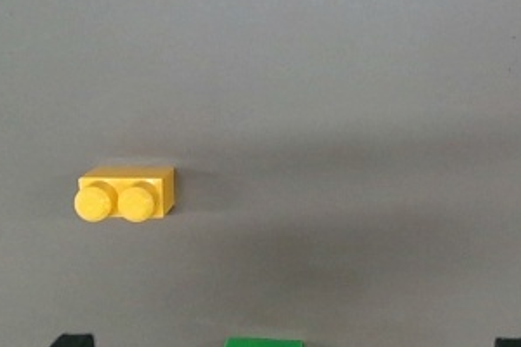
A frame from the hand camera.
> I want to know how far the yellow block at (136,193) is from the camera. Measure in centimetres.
About 48.1 cm
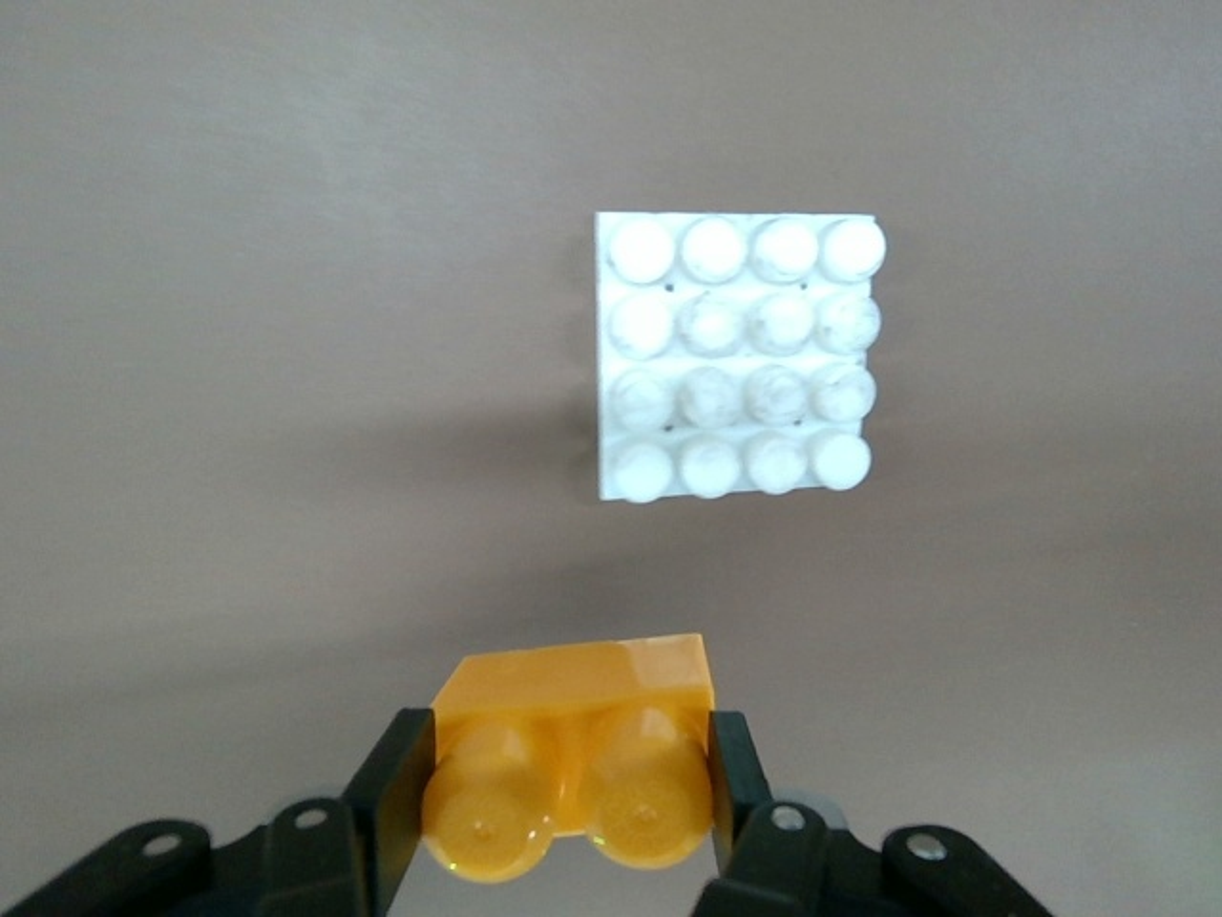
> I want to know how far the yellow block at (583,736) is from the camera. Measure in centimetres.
About 15.0 cm
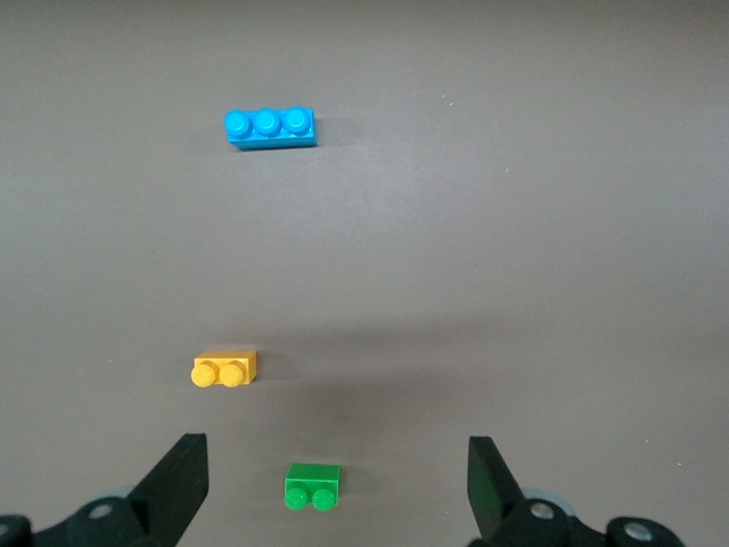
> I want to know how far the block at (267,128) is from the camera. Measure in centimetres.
About 46.6 cm
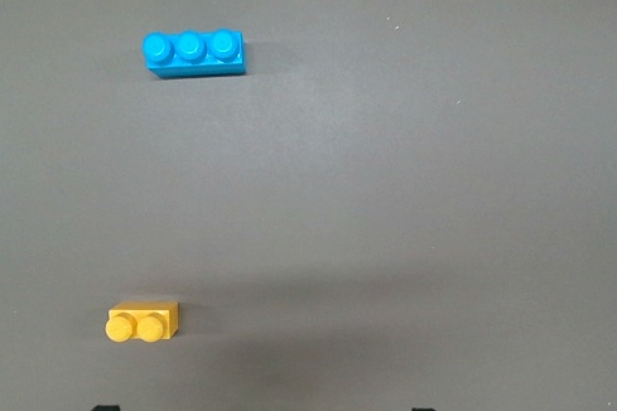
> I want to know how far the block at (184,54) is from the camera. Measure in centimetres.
About 46.1 cm
